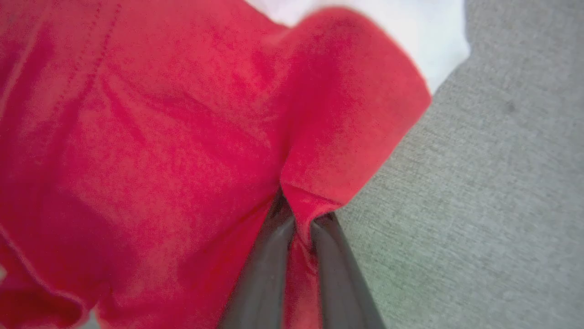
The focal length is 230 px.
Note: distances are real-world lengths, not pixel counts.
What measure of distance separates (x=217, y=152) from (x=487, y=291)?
123mm

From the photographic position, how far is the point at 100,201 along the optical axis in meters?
0.094

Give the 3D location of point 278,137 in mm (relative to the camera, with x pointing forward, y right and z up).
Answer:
(91, -6, 10)

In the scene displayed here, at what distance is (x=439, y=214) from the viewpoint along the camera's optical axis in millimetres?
89

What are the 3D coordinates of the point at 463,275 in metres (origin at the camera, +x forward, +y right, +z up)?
(0.089, 0.069, -0.045)

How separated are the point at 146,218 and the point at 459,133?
13.1cm

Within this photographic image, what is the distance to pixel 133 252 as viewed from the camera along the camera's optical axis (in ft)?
0.303

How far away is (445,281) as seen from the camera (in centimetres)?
8.9

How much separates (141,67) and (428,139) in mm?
120

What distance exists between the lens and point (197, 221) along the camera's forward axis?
0.092 meters

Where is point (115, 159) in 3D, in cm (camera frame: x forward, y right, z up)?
(9.3, -7.5, 0.2)

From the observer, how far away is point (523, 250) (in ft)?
0.286

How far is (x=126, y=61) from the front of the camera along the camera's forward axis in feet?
0.304

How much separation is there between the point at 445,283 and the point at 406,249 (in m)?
0.022

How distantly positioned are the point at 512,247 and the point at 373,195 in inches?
2.35

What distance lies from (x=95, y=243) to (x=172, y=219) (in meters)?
0.037

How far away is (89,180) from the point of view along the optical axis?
9.4 cm

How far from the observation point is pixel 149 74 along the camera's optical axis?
9.2cm
